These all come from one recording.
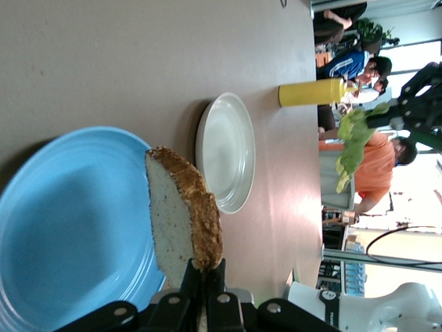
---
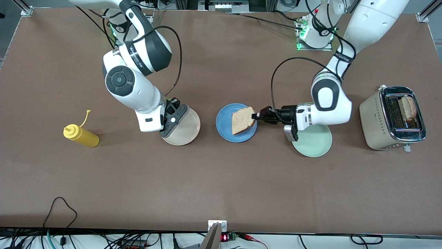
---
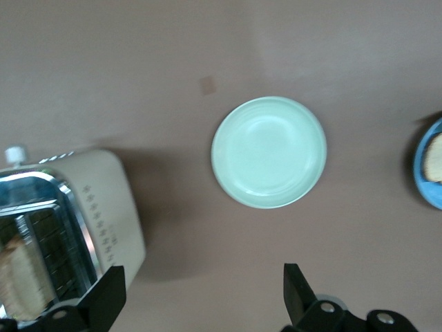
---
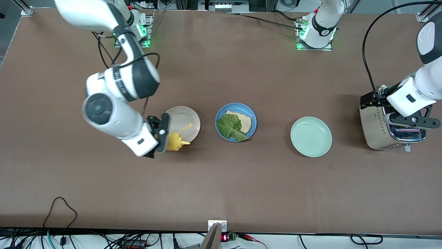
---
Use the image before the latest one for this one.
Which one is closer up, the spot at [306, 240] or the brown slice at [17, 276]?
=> brown slice at [17, 276]
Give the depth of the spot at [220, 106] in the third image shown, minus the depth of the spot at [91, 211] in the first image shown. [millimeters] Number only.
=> 203
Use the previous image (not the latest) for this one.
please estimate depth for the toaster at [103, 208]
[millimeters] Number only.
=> 390
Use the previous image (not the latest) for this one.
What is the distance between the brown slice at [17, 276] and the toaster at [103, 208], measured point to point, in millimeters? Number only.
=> 124
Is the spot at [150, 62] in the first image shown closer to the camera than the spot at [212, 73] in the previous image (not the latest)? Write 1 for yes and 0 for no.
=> 1
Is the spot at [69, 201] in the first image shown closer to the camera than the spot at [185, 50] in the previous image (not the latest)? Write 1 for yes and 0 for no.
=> 1
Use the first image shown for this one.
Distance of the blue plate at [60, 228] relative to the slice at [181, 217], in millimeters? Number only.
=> 151
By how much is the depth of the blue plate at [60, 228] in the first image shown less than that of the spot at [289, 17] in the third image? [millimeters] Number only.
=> 197
